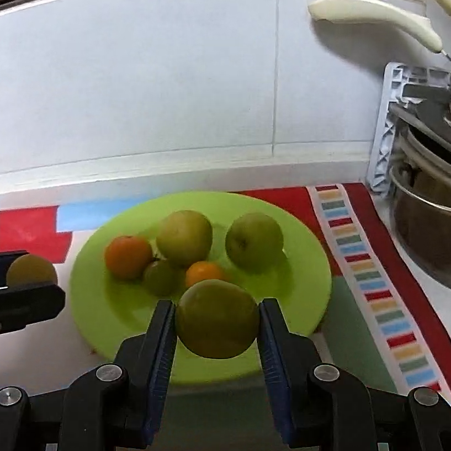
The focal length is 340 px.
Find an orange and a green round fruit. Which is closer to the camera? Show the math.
Orange: pixel (127, 254), depth ≈ 27.1 cm
Green round fruit: pixel (216, 316), depth ≈ 10.7 cm
Depths: 10.7 < 27.1
Closer: green round fruit
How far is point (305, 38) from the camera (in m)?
0.308
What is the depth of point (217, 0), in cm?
27.9
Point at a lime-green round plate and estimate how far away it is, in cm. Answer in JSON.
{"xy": [108, 309], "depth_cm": 25.1}
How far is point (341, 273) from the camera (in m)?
0.291
